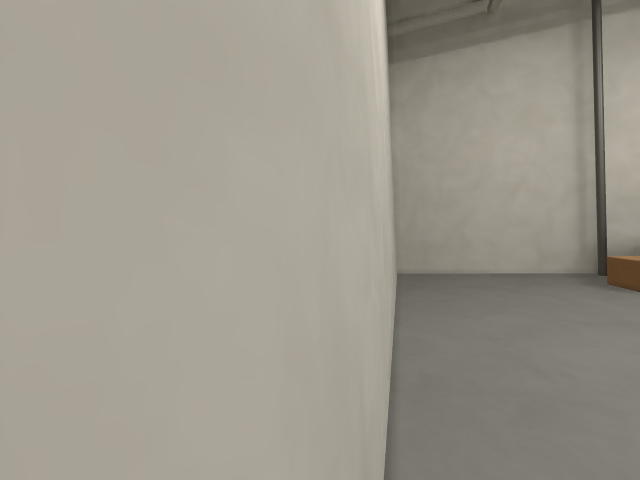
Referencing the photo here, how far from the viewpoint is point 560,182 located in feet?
10.65

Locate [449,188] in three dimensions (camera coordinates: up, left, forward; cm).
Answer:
(71.4, -179.5, 361.6)

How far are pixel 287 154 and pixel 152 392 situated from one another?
0.442 feet

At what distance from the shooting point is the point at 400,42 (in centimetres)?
373.4

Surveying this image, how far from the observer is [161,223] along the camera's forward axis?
0.07 metres

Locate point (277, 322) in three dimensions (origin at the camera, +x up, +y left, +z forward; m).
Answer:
(-0.045, 0.023, 0.141)

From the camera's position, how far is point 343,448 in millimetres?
272

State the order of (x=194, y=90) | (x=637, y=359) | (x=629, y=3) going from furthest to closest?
(x=629, y=3), (x=637, y=359), (x=194, y=90)

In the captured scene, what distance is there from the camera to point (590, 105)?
10.286 ft

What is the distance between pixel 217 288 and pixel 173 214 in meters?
0.03

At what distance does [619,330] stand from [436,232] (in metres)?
2.27

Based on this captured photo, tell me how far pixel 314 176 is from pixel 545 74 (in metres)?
4.61

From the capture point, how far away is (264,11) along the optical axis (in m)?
0.14

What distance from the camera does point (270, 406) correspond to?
0.428 ft

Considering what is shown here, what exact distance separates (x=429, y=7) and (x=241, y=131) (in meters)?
4.80

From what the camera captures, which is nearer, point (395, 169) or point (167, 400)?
point (167, 400)

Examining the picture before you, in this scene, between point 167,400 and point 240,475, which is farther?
point 240,475

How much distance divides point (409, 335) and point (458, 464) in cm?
89.1

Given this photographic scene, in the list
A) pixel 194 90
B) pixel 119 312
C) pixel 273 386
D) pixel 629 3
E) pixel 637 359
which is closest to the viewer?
pixel 119 312

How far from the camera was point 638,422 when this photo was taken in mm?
819

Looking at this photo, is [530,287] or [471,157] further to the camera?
[471,157]

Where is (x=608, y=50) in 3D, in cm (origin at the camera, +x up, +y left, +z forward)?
(222.9, -339.3, 306.8)

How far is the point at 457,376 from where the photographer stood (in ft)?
3.67
